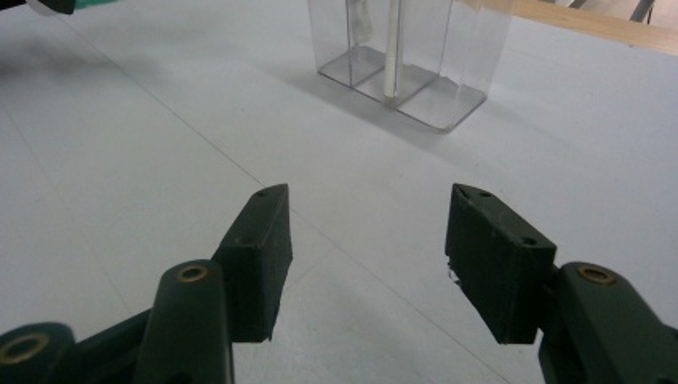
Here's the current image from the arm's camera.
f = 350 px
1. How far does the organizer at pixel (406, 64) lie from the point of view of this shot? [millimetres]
215 mm
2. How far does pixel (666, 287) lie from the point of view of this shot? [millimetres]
154 mm
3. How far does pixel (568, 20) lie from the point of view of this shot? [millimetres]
360 mm
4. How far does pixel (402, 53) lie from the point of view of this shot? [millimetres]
212 mm
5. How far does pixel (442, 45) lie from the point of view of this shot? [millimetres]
191 mm
